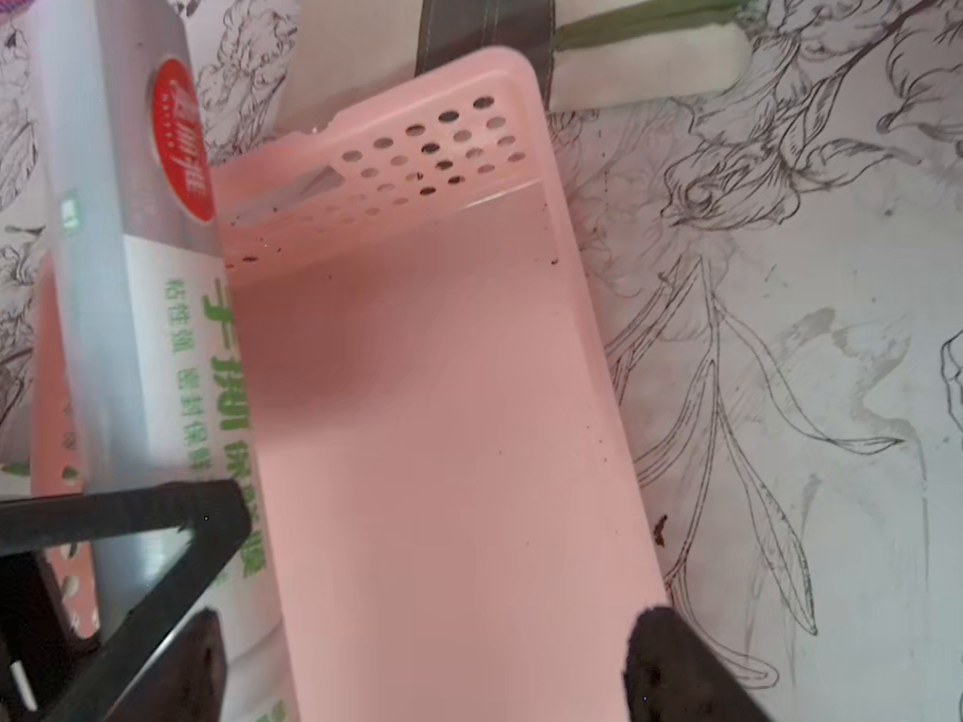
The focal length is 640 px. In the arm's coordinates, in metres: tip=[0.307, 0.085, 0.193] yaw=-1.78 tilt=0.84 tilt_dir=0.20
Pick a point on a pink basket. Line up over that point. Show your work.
Pink basket: at (467, 573)
Where the gripper would land: (616, 548)
Gap right in the image: about -0.064 m
Gap up in the image: about -0.013 m
Image right, in the arm's axes = (cos(yaw), sin(yaw)) = (cos(-1.78), sin(-1.78)) = (-0.208, -0.978)
Image up, in the arm's axes = (-sin(yaw), cos(yaw)) = (0.978, -0.208)
Move = gap right * image right + gap up * image up = -0.064 * (-0.208, -0.978) + (-0.013) * (0.978, -0.208) = (0.001, 0.065) m
Target = tip + move = (0.307, 0.085) + (0.001, 0.065) = (0.308, 0.150) m
Distance to move = sqrt(0.001^2 + 0.065^2) = 0.065 m
Lined up to begin with (within 0.02 m)? 0.065 >= 0.02, so no
